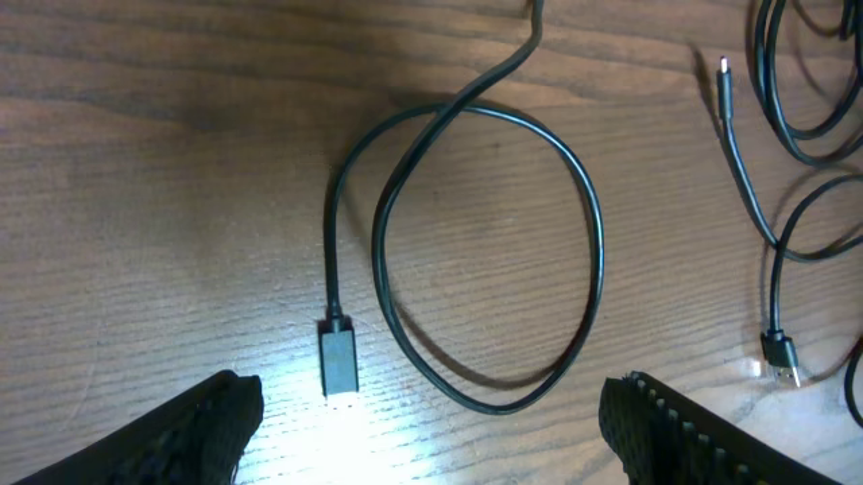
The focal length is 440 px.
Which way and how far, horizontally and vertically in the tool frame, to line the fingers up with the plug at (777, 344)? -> In the gripper frame, pointing the fingers straight at the plug at (777, 344) calls for a shift of 21.4 cm to the right and 10.3 cm down.
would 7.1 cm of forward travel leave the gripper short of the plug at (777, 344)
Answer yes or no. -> yes
